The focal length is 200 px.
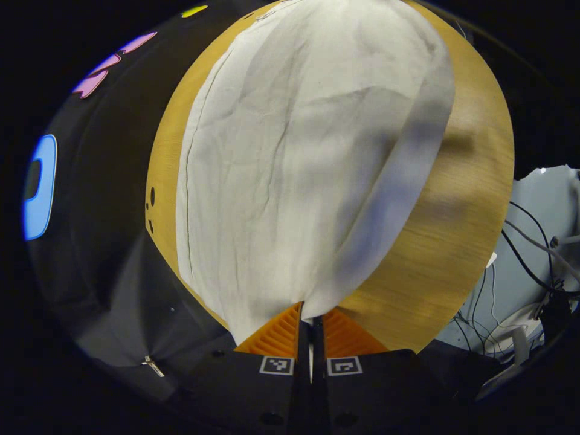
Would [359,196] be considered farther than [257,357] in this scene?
Yes

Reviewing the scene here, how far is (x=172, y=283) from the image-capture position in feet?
1.882

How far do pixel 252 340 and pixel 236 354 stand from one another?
0.89 inches

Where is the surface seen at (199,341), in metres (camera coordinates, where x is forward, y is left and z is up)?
(0.448, 0.307, -0.439)

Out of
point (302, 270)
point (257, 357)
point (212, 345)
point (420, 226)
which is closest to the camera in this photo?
point (257, 357)

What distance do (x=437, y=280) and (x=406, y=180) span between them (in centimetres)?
6.8

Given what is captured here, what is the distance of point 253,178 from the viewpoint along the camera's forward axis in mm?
159

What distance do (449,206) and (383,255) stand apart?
0.049 m

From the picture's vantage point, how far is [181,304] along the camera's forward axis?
536 mm

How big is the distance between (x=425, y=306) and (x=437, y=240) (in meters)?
0.049

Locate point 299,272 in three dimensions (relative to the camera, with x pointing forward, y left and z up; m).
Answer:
(0.137, -0.007, -0.046)

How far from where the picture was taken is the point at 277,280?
152 millimetres

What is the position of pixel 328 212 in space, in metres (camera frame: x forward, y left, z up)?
(0.119, -0.024, 0.003)

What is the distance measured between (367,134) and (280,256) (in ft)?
0.380

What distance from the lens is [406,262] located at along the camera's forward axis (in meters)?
0.094

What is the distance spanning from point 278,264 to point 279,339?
0.073m

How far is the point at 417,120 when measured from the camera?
0.242ft

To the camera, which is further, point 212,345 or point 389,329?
point 212,345

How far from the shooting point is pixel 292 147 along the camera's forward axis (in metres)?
0.132

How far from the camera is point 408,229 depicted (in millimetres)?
92

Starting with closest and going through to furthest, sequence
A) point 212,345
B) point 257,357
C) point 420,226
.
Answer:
point 257,357
point 420,226
point 212,345

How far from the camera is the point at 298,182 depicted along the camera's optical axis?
13.1 cm

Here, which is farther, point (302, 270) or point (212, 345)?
point (212, 345)
